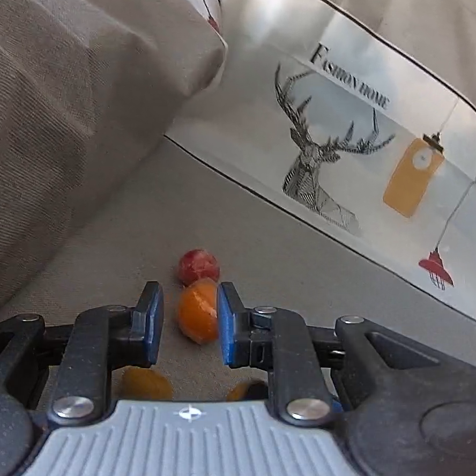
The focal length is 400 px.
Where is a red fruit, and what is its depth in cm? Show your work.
Pixel: (196, 264)
Opposite edges: (177, 269), (218, 263)
Size in pixels = sqrt((218 - 177)^2 + (269 - 263)^2) = 41 px
Physical size: about 3.0 cm
Depth = focal length * physical size / size in pixels = 400 * 3.0 / 41 = 29.3 cm
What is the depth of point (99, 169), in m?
0.244
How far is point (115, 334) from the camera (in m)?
0.101
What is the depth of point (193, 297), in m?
0.253
